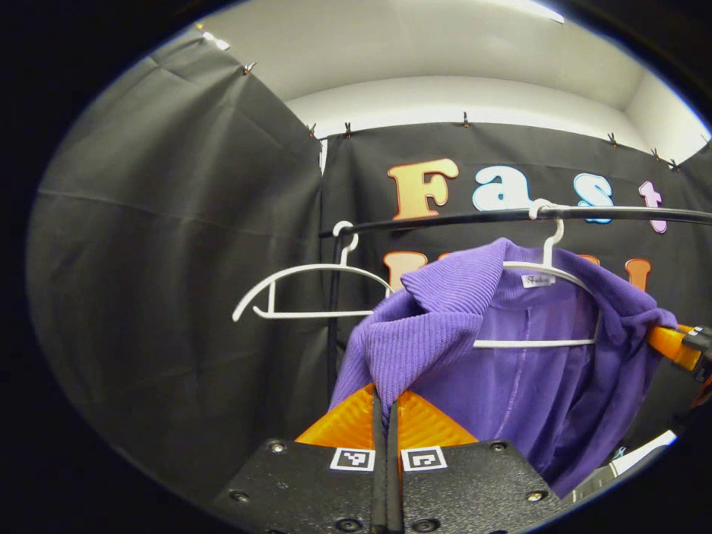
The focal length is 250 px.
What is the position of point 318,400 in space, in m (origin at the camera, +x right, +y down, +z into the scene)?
(-0.162, 0.585, 0.806)

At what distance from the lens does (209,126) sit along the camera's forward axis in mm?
422

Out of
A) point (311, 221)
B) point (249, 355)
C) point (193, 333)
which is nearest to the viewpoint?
point (193, 333)

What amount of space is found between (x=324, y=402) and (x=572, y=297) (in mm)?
938

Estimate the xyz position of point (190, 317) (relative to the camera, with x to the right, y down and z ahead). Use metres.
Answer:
(-0.361, 0.119, 0.424)

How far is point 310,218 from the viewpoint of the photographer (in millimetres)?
916

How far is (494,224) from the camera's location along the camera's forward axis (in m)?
0.709

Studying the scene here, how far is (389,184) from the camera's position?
0.895 metres

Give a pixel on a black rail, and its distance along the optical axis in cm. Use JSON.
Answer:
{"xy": [509, 216], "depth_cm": 25.0}

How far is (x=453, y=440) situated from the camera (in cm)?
6.7

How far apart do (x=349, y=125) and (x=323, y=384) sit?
1.339m

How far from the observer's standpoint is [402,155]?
89.6 cm

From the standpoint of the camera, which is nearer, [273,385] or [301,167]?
[273,385]

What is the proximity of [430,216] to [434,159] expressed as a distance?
2.237ft

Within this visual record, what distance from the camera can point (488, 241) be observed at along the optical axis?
711 mm

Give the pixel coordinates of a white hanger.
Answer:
[548, 267]

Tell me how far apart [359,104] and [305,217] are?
1925 millimetres

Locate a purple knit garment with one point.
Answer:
[509,351]

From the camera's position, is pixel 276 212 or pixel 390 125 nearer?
pixel 276 212

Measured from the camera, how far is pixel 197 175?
431mm
